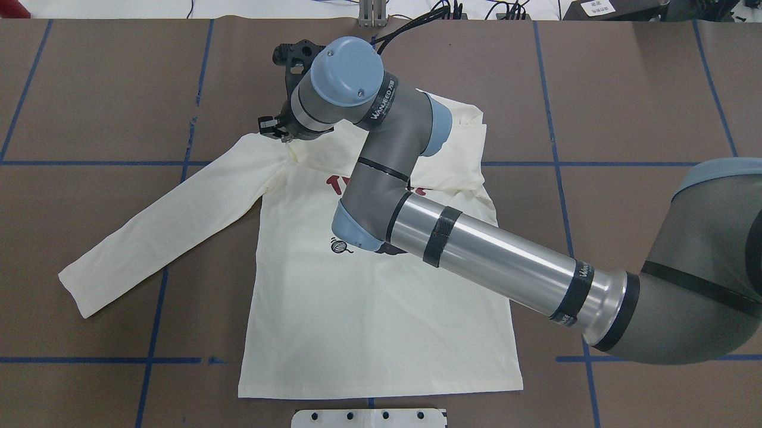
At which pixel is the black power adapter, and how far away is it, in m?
(580, 10), 1.125 m
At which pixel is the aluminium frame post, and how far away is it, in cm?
(372, 13), 99.3 cm
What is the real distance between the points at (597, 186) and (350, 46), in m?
0.664
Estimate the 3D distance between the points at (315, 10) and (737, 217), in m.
1.122
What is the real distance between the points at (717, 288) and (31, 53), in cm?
137.4
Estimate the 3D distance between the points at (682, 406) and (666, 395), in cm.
3.2
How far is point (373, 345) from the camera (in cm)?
76.6
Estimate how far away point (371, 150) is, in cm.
53.4
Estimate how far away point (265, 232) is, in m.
0.834
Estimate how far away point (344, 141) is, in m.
0.845
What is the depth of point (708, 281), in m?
0.413
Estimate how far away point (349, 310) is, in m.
0.783
